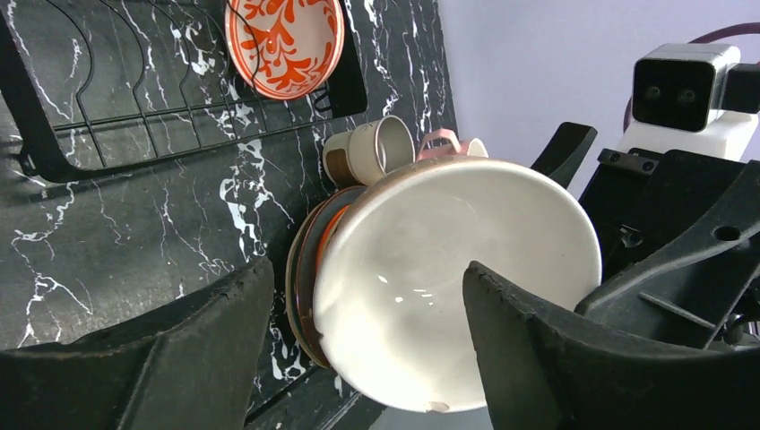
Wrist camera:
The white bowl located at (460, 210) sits 4.3cm from the gripper's fingertips.
